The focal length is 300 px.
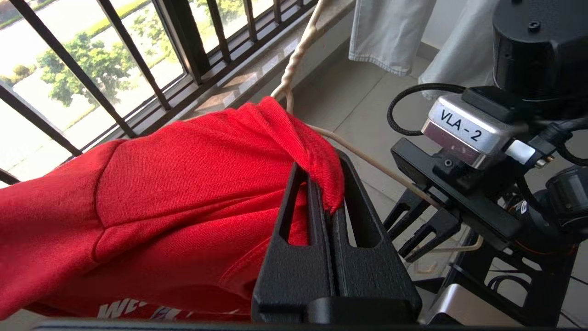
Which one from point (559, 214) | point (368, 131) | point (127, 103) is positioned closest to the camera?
point (559, 214)

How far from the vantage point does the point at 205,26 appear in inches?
37.37

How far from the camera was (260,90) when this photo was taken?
1.129m

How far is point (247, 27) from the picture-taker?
1.093m

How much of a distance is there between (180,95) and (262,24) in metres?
0.446

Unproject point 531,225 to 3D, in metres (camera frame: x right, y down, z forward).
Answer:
(0.366, 0.086, 0.456)

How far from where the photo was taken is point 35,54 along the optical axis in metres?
0.602

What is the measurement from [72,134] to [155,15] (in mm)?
382

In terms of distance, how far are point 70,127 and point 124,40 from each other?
0.263m

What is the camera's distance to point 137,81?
0.842 meters

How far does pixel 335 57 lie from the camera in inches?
58.02

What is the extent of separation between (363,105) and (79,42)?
104.3 cm

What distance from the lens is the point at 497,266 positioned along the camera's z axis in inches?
19.57

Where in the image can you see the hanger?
[294,64]

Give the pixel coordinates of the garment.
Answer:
(183, 184)

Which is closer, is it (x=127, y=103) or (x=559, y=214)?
(x=559, y=214)

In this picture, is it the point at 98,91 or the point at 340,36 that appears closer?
the point at 98,91

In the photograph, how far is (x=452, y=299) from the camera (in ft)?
1.542

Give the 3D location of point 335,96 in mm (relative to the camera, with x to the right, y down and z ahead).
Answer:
(186, -339, 1372)
